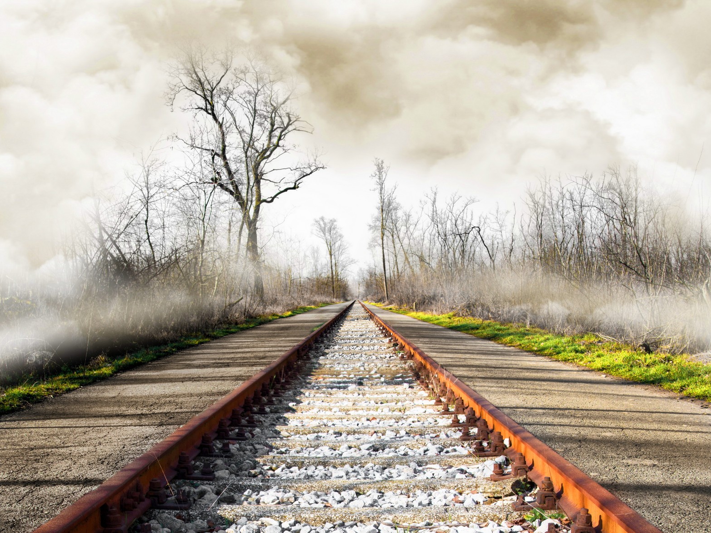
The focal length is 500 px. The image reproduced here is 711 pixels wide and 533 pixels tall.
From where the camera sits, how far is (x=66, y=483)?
9.18 feet

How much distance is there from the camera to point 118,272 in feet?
28.6

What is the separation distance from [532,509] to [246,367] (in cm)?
544

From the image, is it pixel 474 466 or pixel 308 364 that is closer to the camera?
pixel 474 466

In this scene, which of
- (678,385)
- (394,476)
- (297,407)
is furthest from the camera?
(678,385)

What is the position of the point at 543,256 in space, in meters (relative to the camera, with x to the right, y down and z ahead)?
(4.79, -0.25, 12.74)

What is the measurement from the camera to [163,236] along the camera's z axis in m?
11.5

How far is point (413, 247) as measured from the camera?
43063 mm

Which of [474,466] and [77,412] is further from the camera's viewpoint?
[77,412]

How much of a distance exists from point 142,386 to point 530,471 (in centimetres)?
477

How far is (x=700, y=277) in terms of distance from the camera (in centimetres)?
738

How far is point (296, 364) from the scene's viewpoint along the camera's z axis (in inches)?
288

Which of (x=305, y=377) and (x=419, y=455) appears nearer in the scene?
(x=419, y=455)

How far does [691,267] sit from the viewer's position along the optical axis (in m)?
7.72

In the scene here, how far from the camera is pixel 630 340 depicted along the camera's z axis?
823 cm

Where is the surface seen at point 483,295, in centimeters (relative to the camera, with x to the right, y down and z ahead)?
(452, 101, 1763)

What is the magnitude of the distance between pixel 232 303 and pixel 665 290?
12053 mm

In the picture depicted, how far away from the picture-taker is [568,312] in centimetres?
1140

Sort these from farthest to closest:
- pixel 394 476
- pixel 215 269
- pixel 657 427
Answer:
pixel 215 269
pixel 657 427
pixel 394 476

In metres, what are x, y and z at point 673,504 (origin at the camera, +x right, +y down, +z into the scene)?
(1.59, 1.19, 2.49)

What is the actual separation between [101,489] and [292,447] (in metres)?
1.48

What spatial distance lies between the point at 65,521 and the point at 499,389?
4.66 metres

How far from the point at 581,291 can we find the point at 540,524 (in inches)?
367
